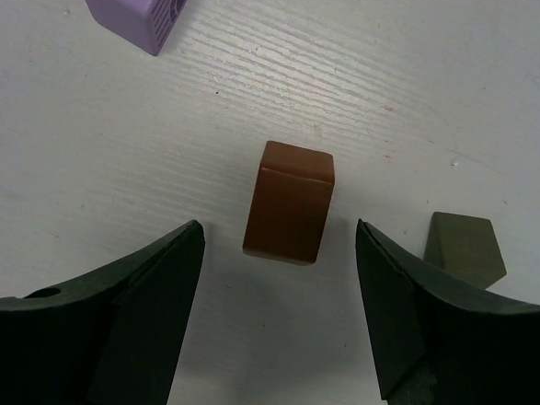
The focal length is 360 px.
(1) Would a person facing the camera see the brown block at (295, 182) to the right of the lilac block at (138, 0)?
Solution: no
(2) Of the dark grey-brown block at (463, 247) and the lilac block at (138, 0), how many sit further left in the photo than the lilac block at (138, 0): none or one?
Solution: none
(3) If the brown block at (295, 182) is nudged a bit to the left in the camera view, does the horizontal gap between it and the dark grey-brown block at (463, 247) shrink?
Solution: no
